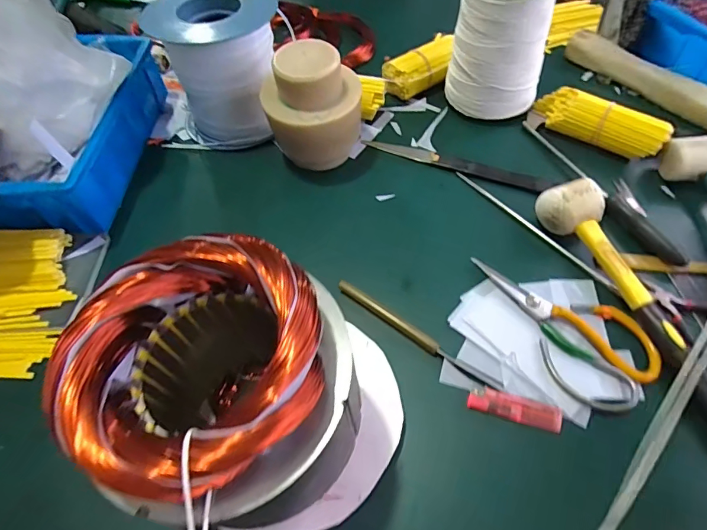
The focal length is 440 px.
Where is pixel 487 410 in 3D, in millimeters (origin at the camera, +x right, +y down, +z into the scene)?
(116, 126, 372)

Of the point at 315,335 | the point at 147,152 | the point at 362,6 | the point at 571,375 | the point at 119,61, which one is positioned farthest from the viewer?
the point at 362,6

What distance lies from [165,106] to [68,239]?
244mm

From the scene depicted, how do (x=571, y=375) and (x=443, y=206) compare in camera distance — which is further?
(x=443, y=206)

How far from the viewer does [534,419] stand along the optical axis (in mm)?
362

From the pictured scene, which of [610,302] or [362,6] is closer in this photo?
[610,302]

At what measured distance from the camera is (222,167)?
568 mm

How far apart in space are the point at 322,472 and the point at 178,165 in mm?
427

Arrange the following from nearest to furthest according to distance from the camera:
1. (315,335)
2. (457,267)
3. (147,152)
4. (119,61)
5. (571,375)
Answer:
1. (315,335)
2. (571,375)
3. (457,267)
4. (119,61)
5. (147,152)

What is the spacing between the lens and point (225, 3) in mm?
531

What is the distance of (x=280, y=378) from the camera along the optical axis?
0.213 m

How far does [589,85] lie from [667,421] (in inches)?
18.95

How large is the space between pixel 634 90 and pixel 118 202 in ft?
2.253

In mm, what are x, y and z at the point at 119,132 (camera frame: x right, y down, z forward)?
(-270, -154, 521)

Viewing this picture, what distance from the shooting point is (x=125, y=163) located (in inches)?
21.57

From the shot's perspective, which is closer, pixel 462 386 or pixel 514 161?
pixel 462 386

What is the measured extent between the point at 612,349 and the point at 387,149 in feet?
1.122

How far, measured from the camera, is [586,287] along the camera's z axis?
16.90 inches

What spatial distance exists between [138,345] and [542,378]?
12.81 inches

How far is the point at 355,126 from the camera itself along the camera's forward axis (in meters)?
0.516

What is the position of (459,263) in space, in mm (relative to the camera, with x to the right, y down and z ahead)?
(115, -2, 465)

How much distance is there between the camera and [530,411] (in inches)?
14.33

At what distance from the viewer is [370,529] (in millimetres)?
340
